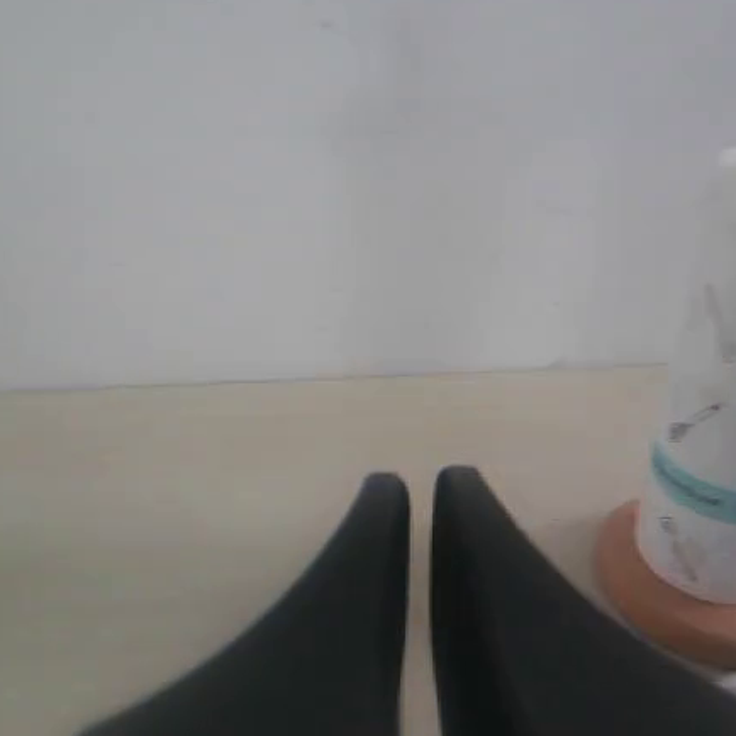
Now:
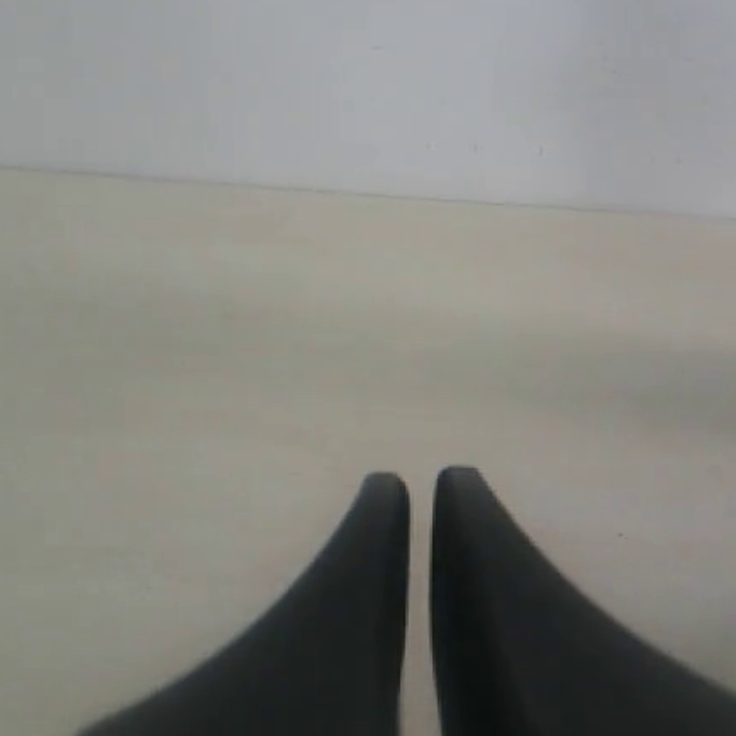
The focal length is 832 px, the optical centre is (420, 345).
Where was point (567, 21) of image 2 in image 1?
[328, 214]
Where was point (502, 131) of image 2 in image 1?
[279, 315]
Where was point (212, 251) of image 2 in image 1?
out of view
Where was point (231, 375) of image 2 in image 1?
out of view
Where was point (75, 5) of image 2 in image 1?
out of view
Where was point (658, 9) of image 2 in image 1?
[412, 198]
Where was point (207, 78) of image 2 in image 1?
out of view
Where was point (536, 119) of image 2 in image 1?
[311, 301]
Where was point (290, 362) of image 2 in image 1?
[60, 636]
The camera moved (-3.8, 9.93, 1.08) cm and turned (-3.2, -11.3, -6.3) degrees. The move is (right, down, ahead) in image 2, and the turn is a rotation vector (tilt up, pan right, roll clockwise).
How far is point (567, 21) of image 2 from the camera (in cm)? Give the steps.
In image 1: (328, 214)
Lens distortion: small
Without the rotation = (328, 214) rotated by (3.2, 11.3, 6.3) degrees = (510, 166)
Disparity in y = 166 − 21 = 145 px
Pixels from centre = 166 − 345 = -179 px
Depth = (focal length × move down − pixels from centre × move ahead) / disparity = (832 × 9.93 − (-179) × 1.08) / 145 = (8261.76 − (-193.32)) / 145 = 8455.08 / 145 = 58.3 cm
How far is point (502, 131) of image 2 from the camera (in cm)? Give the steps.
In image 1: (279, 315)
Lens distortion: small
Without the rotation = (279, 315) rotated by (3.2, 11.3, 6.3) degrees = (451, 263)
Disparity in y = 263 − 131 = 132 px
Pixels from centre = 263 − 345 = -82 px
Depth = (focal length × move down − pixels from centre × move ahead) / disparity = (832 × 9.93 − (-82) × 1.08) / 132 = (8261.76 − (-88.56)) / 132 = 8350.32 / 132 = 63.3 cm
